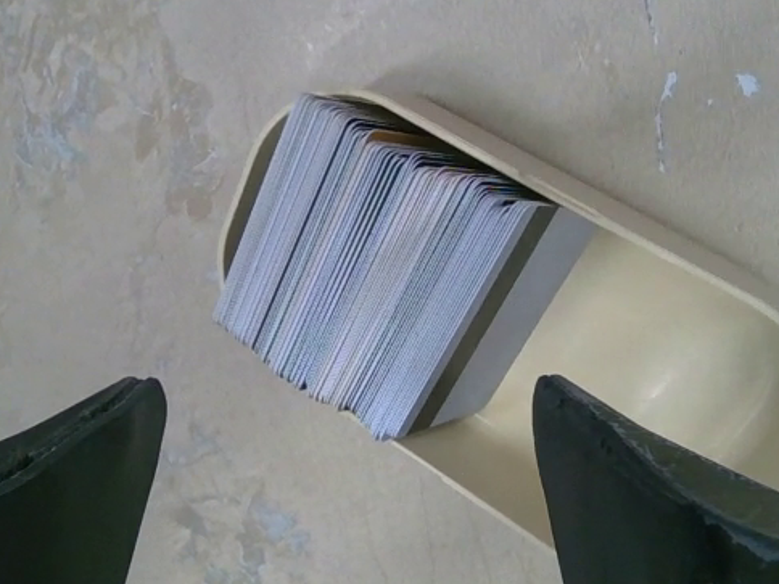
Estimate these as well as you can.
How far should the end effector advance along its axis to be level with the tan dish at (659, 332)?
6.0 centimeters
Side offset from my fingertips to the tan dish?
Right 10.0 centimeters
